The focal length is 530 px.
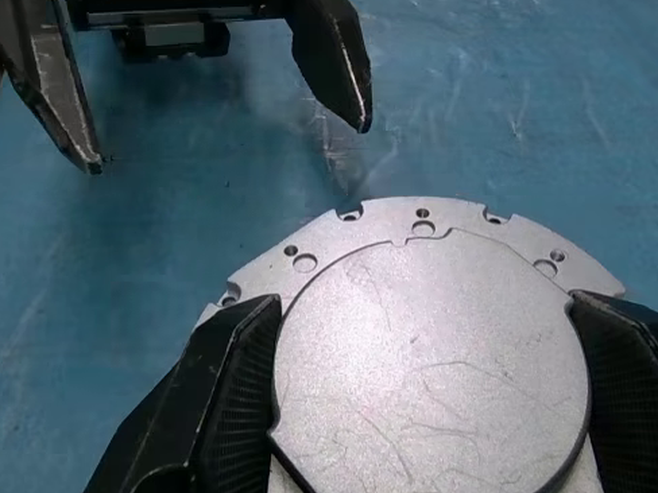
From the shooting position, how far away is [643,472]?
0.224 ft

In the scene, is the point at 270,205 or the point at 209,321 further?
the point at 270,205

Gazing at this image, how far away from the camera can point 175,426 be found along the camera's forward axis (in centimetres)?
6.4

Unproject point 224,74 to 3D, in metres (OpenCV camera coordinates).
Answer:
(-0.044, -0.072, 0.229)

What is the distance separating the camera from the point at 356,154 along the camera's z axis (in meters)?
0.199

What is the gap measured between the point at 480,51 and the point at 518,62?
0.018m

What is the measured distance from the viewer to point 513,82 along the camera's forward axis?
23.2cm

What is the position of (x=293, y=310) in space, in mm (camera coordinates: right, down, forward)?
(-6, 12, 96)

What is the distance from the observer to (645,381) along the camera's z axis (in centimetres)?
7.1

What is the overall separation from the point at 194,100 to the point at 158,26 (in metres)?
0.045

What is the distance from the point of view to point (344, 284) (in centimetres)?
9.8

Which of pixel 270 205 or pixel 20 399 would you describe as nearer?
pixel 20 399

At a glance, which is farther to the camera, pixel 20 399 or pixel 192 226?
pixel 192 226

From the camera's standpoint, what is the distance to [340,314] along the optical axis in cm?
9.4

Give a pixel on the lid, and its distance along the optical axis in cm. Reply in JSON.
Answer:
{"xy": [433, 376], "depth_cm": 8.4}

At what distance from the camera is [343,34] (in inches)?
6.14

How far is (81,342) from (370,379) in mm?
94

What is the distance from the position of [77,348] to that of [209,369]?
0.088m
